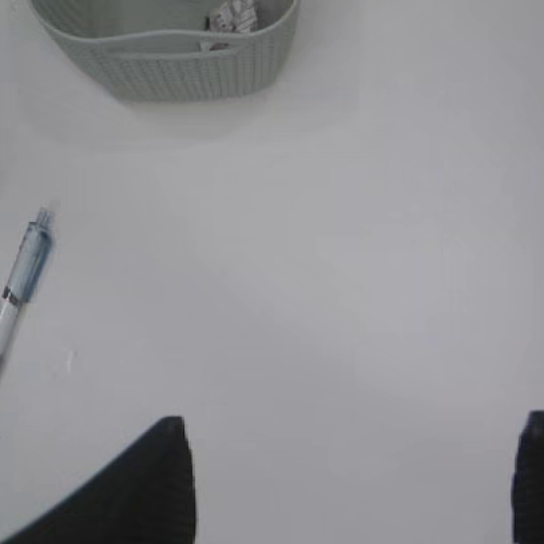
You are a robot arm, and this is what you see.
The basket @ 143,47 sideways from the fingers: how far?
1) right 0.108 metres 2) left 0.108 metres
2)
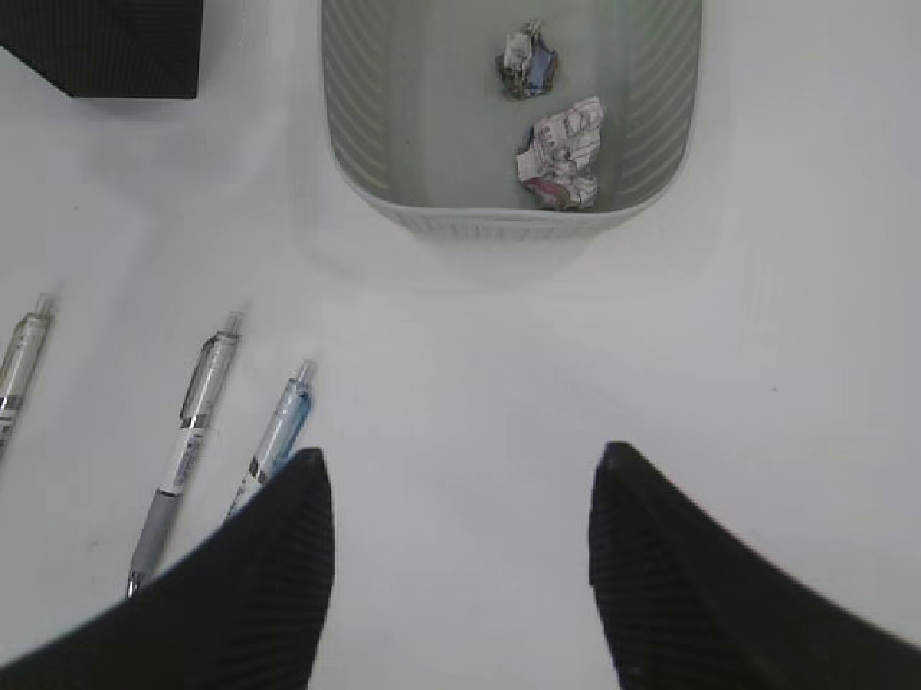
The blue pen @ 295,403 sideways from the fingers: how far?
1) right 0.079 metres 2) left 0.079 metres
2)
